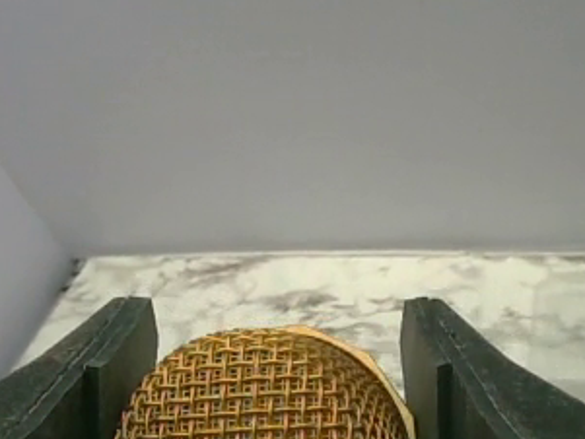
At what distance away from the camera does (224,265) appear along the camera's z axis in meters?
1.049

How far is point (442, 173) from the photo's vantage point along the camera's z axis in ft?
2.779

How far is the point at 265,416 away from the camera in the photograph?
0.112 metres

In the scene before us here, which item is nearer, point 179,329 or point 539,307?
point 539,307

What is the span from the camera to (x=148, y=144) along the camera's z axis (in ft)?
3.186

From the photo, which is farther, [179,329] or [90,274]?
[90,274]

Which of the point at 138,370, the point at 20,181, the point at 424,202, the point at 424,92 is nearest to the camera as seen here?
the point at 138,370

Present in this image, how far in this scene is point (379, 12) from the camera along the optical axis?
0.732 meters

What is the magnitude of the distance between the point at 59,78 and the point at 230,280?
33.5cm

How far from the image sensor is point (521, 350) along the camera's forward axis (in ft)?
2.563

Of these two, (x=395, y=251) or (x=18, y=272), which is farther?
(x=18, y=272)

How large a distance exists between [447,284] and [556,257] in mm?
126

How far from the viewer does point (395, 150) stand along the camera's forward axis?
84.7 cm

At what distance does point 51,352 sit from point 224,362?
25mm

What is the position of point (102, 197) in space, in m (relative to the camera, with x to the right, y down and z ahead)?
(-0.267, -0.031, 1.077)

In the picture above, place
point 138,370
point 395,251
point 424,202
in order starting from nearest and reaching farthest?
point 138,370
point 424,202
point 395,251

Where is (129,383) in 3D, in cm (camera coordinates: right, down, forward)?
(-2.7, 2.7, 12.6)

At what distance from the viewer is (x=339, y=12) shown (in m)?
0.746

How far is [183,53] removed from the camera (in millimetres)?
847

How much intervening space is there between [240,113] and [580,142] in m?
0.373

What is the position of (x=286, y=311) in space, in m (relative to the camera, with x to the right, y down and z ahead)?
(-0.007, 0.113, 0.940)

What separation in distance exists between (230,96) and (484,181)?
0.301m

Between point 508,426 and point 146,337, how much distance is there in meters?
0.077
